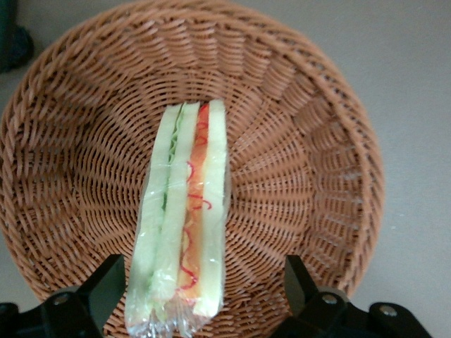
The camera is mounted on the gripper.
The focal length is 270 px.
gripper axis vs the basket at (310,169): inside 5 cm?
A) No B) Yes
A
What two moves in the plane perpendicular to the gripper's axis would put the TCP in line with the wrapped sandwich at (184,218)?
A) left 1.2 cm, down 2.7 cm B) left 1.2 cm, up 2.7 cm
B
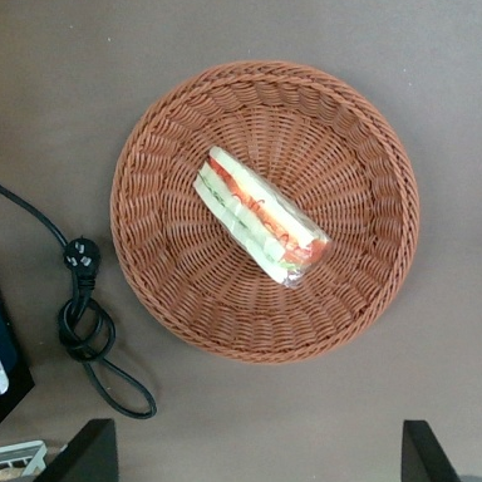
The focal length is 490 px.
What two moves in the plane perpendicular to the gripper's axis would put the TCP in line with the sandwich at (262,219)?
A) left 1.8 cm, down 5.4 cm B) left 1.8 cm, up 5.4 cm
B
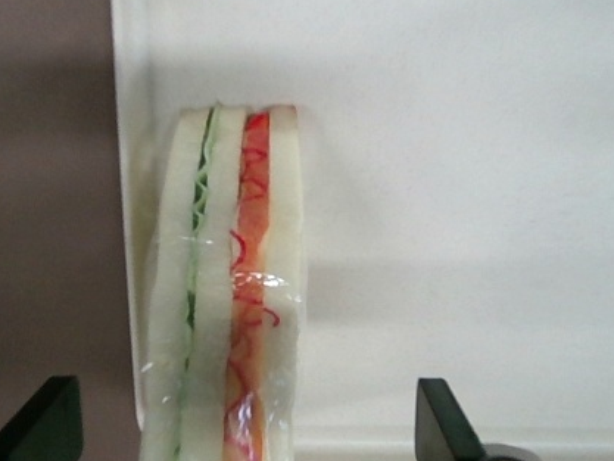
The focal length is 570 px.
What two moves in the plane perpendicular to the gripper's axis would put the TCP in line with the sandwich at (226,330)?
Left 1.0 cm, up 1.0 cm
